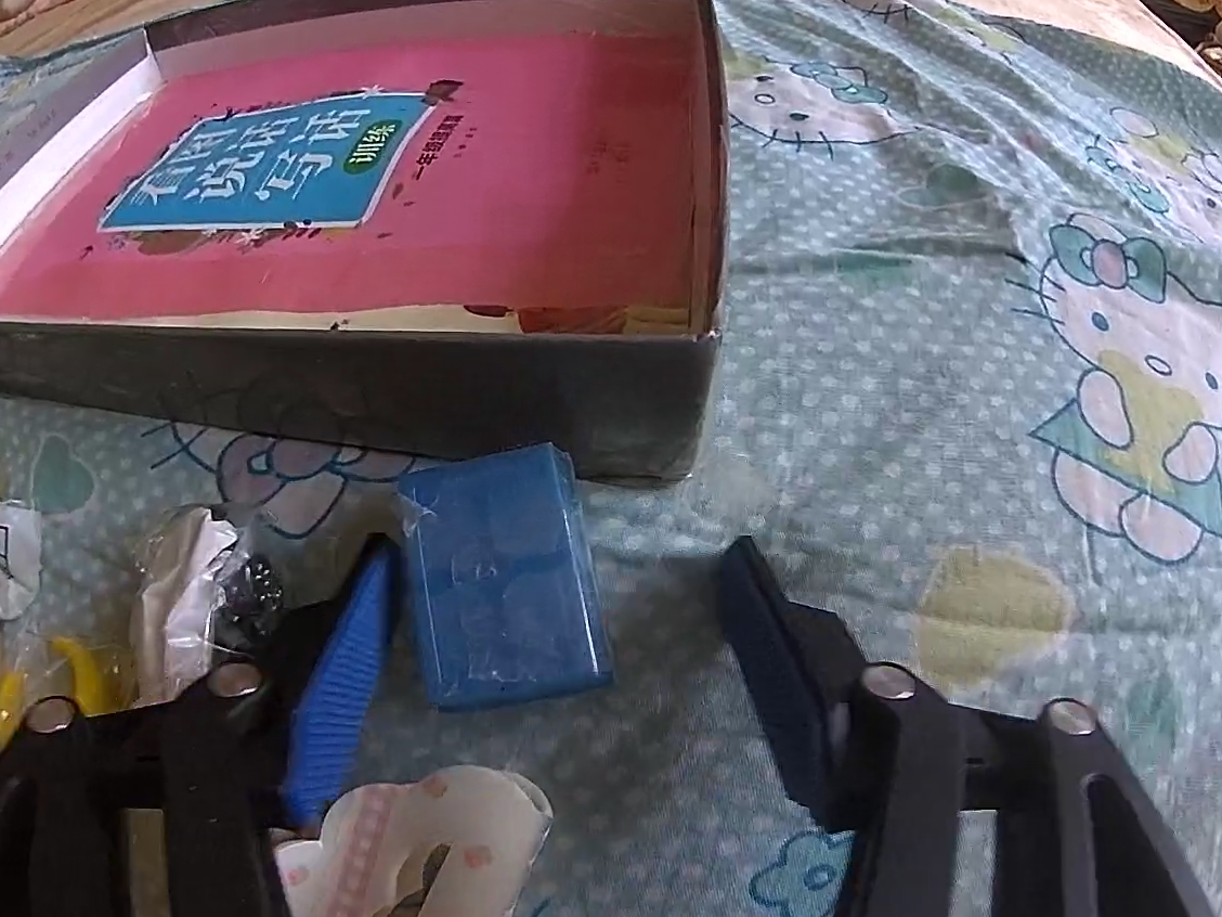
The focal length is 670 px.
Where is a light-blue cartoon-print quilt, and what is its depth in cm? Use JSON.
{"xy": [1075, 389], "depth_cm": 12.9}
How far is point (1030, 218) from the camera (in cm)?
15.7
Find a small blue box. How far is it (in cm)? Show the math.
Pixel: (503, 584)
Edge pixels: (409, 598), (590, 562)
Size in pixels = √((590 − 409)² + (598 − 562)²) = 185 px
Real size ≈ 3.0 cm
Depth = focal length × real size ÷ size in pixels = 670 × 3.0 ÷ 185 = 10.9 cm
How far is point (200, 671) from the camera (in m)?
0.10
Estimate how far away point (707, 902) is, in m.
0.09
